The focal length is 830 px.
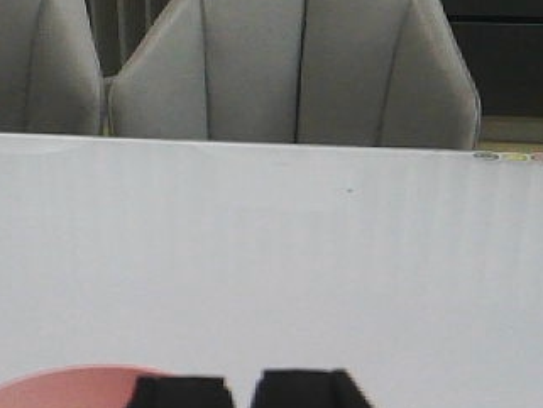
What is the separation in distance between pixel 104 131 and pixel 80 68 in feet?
0.289

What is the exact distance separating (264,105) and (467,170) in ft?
1.312

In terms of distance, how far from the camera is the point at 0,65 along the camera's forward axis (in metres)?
1.171

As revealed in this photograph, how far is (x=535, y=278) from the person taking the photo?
62.3cm

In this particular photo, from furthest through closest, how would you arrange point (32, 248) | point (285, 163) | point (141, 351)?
1. point (285, 163)
2. point (32, 248)
3. point (141, 351)

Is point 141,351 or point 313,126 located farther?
point 313,126

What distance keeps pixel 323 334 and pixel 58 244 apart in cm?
23.5

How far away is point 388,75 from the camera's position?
1.110m

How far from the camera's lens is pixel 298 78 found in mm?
1172

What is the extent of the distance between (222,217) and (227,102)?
0.478 m

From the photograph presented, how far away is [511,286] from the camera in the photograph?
606 millimetres

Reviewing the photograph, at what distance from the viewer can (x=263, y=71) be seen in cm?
116.2

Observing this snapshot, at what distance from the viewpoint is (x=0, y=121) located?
46.63 inches

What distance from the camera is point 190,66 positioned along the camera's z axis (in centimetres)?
113.6

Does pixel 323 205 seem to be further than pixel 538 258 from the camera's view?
Yes

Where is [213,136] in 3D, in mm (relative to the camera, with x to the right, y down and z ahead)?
(-81, -95, 1161)

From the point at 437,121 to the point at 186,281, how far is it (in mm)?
547

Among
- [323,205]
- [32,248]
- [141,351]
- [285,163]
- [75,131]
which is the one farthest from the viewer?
[75,131]

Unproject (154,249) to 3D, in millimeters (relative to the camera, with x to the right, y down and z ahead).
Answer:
(-91, 35, 640)

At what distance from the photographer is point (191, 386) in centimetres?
10.8

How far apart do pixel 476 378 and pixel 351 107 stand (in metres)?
0.684

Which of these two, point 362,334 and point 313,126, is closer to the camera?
point 362,334

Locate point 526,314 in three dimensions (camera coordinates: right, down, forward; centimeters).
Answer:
(17.0, 7.4, 57.0)
